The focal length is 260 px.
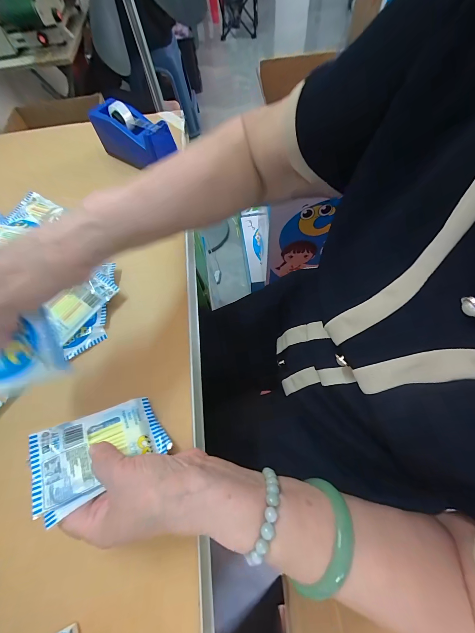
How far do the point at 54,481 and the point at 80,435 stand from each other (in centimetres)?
3.7

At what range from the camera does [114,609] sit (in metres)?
0.215

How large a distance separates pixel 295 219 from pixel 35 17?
4.166 ft

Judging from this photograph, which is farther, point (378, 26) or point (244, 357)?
point (244, 357)

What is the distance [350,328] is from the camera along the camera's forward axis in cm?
24.2

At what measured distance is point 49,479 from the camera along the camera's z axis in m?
0.212

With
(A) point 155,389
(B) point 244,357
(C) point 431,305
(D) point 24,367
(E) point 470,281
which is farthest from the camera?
(B) point 244,357

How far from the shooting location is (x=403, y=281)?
201 mm

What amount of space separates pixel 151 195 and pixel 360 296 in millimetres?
217

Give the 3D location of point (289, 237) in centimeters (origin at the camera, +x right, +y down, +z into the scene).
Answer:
(12.1, -18.4, 60.0)

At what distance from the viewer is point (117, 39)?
59.3 cm

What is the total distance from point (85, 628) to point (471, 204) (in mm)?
417

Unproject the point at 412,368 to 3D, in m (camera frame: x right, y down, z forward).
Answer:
(0.137, 0.041, 0.200)

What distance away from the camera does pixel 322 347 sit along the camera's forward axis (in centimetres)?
30.8

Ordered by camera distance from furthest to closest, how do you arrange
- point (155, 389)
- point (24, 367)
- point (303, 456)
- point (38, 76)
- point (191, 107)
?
point (191, 107), point (38, 76), point (303, 456), point (155, 389), point (24, 367)

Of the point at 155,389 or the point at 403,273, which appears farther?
the point at 155,389

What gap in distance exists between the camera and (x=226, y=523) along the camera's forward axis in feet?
0.586

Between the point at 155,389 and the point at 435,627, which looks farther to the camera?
the point at 155,389

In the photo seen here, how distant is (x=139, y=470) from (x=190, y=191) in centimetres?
25.8

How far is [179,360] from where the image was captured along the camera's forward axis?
0.339 meters

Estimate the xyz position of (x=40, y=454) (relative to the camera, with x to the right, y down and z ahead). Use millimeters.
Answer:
(-170, 119, 222)

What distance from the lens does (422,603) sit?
0.179m
